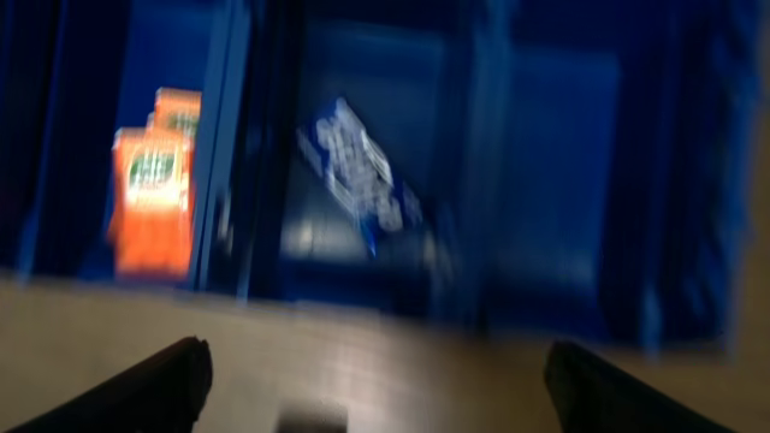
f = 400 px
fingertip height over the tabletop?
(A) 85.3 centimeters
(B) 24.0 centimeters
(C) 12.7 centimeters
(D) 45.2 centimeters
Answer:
(C) 12.7 centimeters
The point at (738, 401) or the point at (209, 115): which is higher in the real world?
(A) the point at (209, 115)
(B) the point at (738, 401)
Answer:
(A) the point at (209, 115)
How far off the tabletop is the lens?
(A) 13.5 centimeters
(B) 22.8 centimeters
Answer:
(B) 22.8 centimeters
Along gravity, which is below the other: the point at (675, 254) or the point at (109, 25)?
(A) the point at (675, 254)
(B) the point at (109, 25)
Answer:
(B) the point at (109, 25)
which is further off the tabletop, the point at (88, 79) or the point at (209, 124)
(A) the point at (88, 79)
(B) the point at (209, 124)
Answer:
(B) the point at (209, 124)
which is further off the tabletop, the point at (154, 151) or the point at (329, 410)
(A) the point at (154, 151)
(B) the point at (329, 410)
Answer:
(A) the point at (154, 151)
